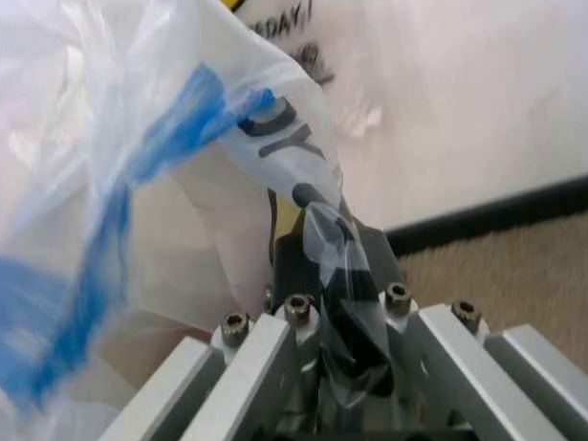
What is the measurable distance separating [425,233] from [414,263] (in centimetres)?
4.2

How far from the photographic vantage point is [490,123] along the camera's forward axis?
15.97 inches

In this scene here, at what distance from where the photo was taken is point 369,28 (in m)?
0.344

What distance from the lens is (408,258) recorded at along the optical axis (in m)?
0.533

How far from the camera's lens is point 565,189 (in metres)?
0.448

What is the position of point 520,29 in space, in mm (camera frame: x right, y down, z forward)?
(251, -159, 345)

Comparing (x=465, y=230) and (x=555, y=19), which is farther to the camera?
(x=465, y=230)

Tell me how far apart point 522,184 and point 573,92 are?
10.6cm

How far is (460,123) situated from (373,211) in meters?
0.154

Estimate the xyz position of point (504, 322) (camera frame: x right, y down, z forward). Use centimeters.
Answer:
(28.4, 10.4, 42.0)

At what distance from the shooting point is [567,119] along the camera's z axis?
39.6cm

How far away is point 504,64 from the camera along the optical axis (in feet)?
1.201

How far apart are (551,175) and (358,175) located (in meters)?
0.269

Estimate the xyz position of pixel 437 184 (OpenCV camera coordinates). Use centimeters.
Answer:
(21.3, -4.0, 46.2)

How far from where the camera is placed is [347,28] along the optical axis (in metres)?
0.343

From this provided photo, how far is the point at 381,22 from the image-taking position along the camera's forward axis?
346mm

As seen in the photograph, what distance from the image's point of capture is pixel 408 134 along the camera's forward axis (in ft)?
1.388

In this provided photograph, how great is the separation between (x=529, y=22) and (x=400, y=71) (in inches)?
5.36

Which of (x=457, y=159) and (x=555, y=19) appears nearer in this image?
(x=555, y=19)

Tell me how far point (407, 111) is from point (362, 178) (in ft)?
0.319

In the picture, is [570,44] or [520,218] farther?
[520,218]
